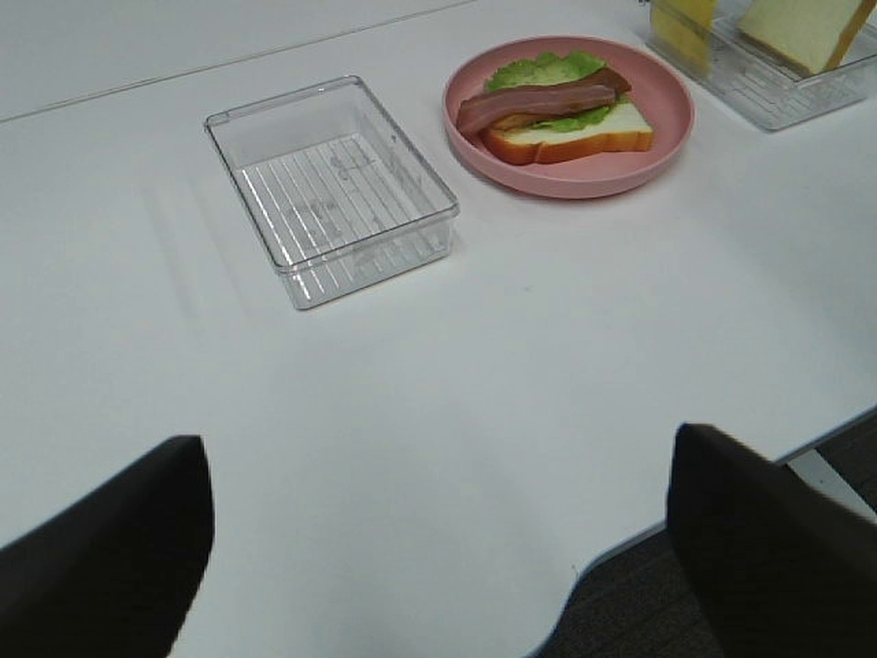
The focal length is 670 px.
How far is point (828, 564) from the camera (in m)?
0.077
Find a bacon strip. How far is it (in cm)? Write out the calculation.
Pixel: (598, 89)
Endpoints: (456, 120), (624, 79)
Span in pixels = sqrt((624 - 456)^2 + (120 - 79)^2) = 173 px
Physical span: about 14.9 cm
Distance = focal length * physical span / span in pixels = 670 * 14.9 / 173 = 57.7 cm
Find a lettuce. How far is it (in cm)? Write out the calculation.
Pixel: (550, 69)
Endpoints: (495, 73), (604, 63)
Span in pixels = sqrt((604 - 495)^2 + (73 - 63)^2) = 109 px
Physical span: about 9.7 cm
Distance = focal length * physical span / span in pixels = 670 * 9.7 / 109 = 59.6 cm
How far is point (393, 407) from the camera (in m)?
0.415
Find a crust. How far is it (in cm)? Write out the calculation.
Pixel: (637, 140)
Endpoints: (485, 146), (648, 148)
Span in pixels = sqrt((648 - 485)^2 + (148 - 146)^2) = 163 px
Physical span: about 13.6 cm
Distance = focal length * physical span / span in pixels = 670 * 13.6 / 163 = 55.9 cm
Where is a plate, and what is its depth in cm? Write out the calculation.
Pixel: (600, 174)
Endpoints: (444, 117), (694, 117)
Span in pixels = 694 - 444 = 250 px
Physical span: about 20.6 cm
Distance = focal length * physical span / span in pixels = 670 * 20.6 / 250 = 55.2 cm
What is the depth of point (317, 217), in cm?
52.9
